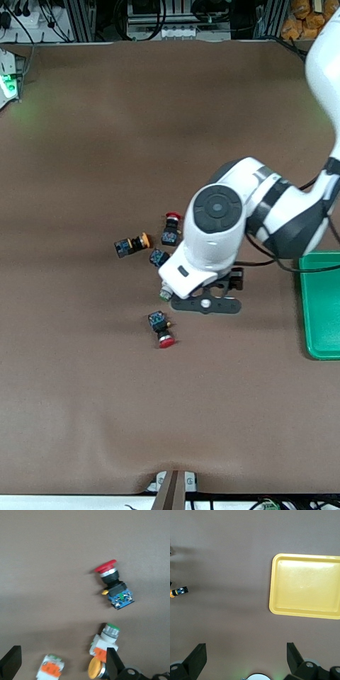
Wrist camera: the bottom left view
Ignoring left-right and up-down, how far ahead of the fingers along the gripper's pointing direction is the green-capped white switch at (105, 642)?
8.0 cm.
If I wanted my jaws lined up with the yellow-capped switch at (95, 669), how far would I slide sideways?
Right: 4.8 cm.
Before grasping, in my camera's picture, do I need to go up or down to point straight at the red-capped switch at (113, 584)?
Up.
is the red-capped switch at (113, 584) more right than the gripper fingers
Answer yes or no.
Yes.
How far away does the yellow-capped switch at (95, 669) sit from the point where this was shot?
24.7 cm.
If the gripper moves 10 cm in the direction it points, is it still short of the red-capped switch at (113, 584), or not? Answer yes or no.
No.
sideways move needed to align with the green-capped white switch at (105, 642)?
Right: 6.6 cm.
